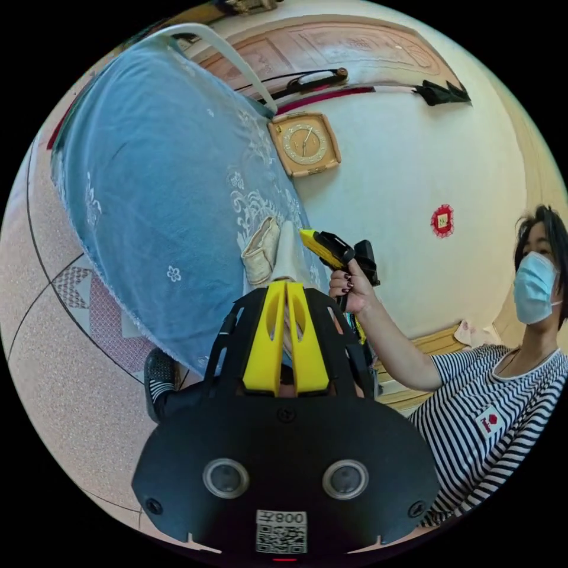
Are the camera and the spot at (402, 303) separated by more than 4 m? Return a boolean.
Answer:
False
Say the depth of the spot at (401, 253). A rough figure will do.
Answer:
1.6 m
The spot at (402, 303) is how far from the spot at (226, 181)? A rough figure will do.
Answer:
2.4 m
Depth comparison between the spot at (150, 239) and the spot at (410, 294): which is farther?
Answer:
The spot at (410, 294)
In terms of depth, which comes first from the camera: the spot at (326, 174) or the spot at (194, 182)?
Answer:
The spot at (194, 182)
